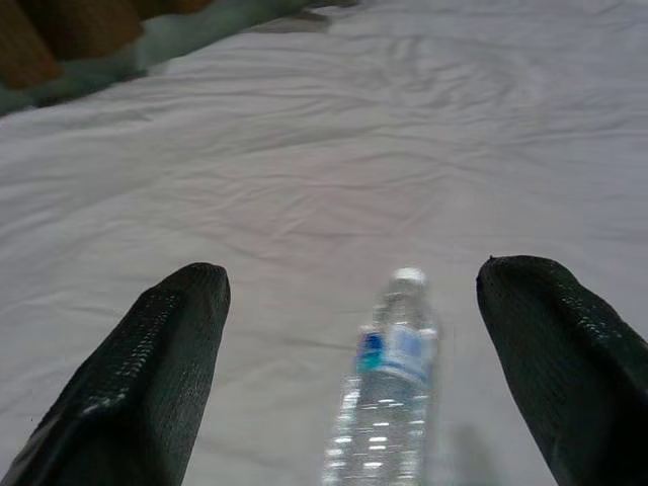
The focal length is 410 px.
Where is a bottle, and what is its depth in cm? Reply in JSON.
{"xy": [379, 442], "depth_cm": 27.7}
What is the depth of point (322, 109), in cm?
61.5
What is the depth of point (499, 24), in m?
0.75
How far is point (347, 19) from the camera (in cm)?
84.1
